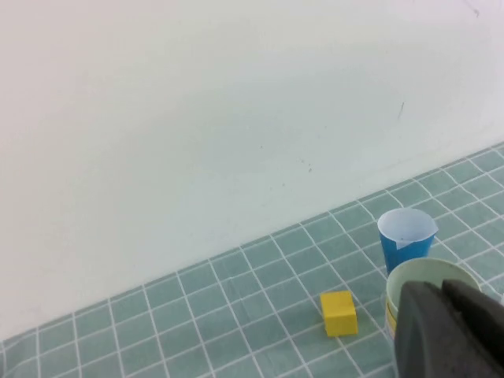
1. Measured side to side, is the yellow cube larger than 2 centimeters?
Yes.
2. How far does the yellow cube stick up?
About 3.8 centimeters.
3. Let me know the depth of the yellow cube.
About 54.7 centimeters.
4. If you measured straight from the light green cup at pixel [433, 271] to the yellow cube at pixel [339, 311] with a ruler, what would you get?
About 13.7 centimeters.
